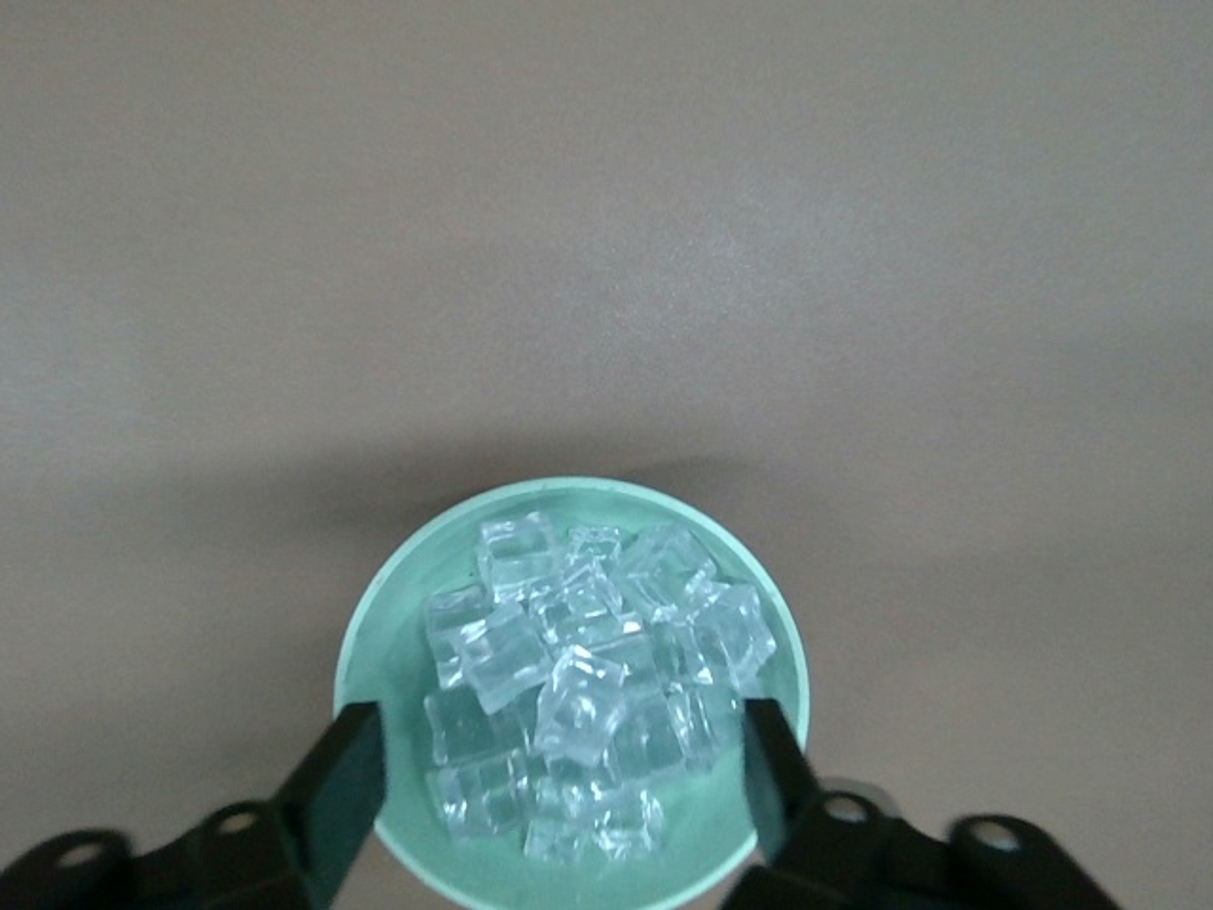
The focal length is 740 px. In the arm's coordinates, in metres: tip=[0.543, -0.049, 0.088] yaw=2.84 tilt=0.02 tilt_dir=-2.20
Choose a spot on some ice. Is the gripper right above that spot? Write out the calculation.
Ice: pixel (503, 655)
Spot straight below the gripper: (572, 632)
Gap right in the picture: about -0.022 m
Gap up in the picture: about -0.007 m
Picture right, in the arm's axes = (cos(yaw), sin(yaw)) = (cos(2.84), sin(2.84)) = (-0.955, 0.297)
Picture up, in the arm's axes = (-sin(yaw), cos(yaw)) = (-0.297, -0.955)
Move = gap right * picture right + gap up * picture up = -0.022 * (-0.955, 0.297) + (-0.007) * (-0.297, -0.955) = (0.023, 0.000) m
Goal = tip + move = (0.543, -0.049) + (0.023, 0.000) = (0.566, -0.049) m
Distance to move = sqrt(0.023^2 + 0.000^2) = 0.023 m
Lined up (within 0.02 m)? 0.023 >= 0.02, so no
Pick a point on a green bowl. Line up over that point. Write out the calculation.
Green bowl: pixel (709, 829)
Spot straight below the gripper: (572, 632)
Gap right in the picture: about 0.041 m
Gap up in the picture: about -0.057 m
Picture right, in the arm's axes = (cos(yaw), sin(yaw)) = (cos(2.84), sin(2.84)) = (-0.955, 0.297)
Picture up, in the arm's axes = (-sin(yaw), cos(yaw)) = (-0.297, -0.955)
Move = gap right * picture right + gap up * picture up = 0.041 * (-0.955, 0.297) + (-0.057) * (-0.297, -0.955) = (-0.022, 0.067) m
Goal = tip + move = (0.543, -0.049) + (-0.022, 0.067) = (0.521, 0.018) m
Distance to move = sqrt((-0.022)^2 + 0.067^2) = 0.071 m
Lined up already (within 0.02 m)? 0.071 >= 0.02, so no
